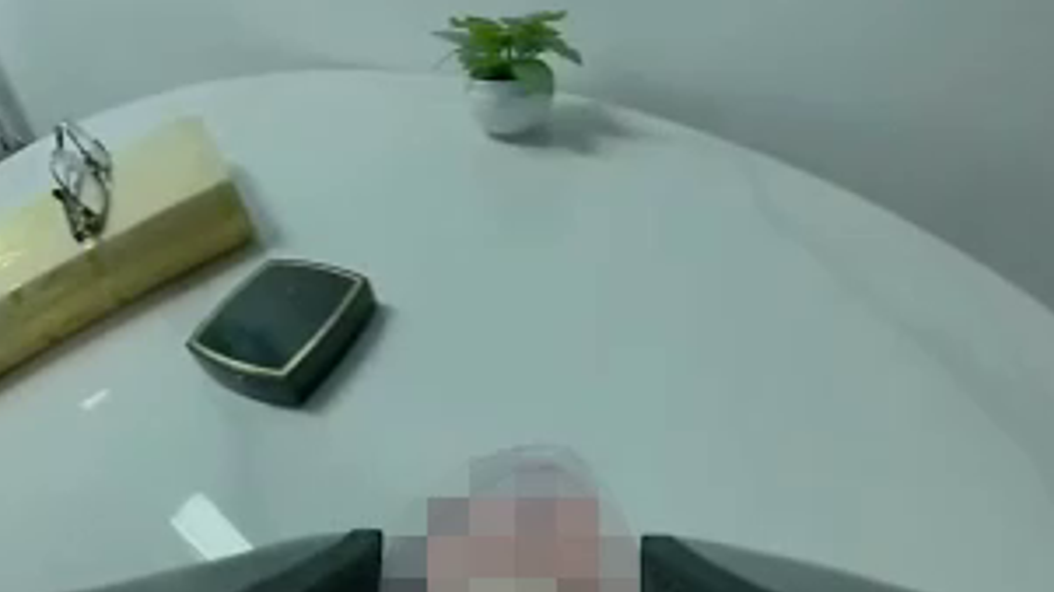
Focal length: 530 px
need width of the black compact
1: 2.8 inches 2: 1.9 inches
1: 2.8 inches
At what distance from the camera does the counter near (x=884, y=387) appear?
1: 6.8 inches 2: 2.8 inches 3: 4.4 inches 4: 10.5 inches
1: 6.8 inches
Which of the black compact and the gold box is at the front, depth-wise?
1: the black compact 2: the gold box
1: the black compact
